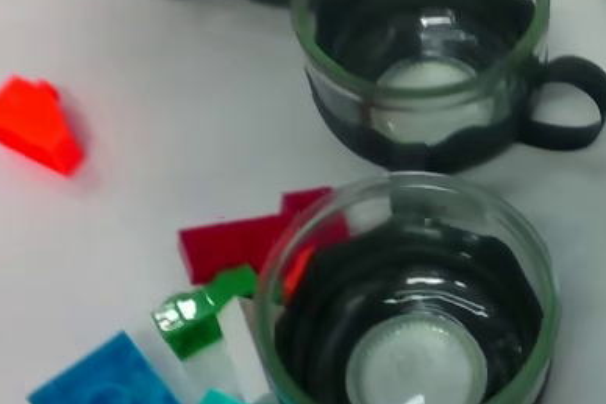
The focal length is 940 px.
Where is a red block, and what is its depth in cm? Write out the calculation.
Position in the image: (24, 117)
Edge pixels: (1, 89), (76, 164)
Size in the image = √((76 − 1)² + (164 − 89)²) = 106 px
Physical size ≈ 3.5 cm
Depth = focal length × physical size / size in the image = 940 × 3.5 / 106 = 31.0 cm
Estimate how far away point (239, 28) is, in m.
0.341
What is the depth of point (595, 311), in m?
0.276
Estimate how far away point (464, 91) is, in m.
0.261
